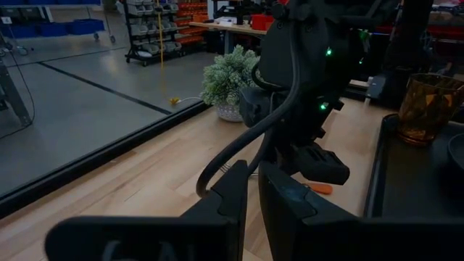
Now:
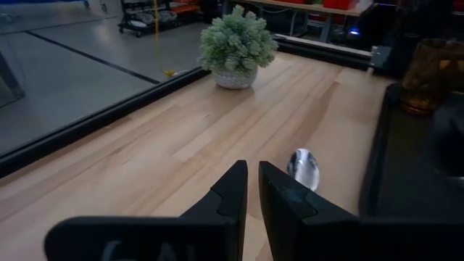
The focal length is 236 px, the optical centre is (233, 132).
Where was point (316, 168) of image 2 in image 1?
hidden
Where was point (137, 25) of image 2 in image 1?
[143, 55]
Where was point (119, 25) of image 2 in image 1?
[127, 56]
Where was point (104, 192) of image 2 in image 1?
hidden
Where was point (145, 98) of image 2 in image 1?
[150, 132]
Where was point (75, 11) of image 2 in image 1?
[85, 43]
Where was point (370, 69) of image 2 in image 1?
[367, 99]
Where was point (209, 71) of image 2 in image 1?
[212, 105]
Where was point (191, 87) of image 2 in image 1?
[194, 120]
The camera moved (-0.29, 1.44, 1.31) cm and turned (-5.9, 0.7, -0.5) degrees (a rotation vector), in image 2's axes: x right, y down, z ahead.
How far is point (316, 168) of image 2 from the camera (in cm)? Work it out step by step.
In image 1: hidden, so can't triangulate
Depth by eye ≈ 28.6 cm
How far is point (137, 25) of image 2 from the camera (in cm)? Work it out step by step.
In image 1: (143, 55)
Lens distortion: small
With the camera's turn undone = (143, 55) rotated by (5.9, -0.7, 0.5) degrees = (137, 26)
Shift in y = 26 - 25 = 1 px, too small to triangulate
Depth by eye ≈ 392.1 cm
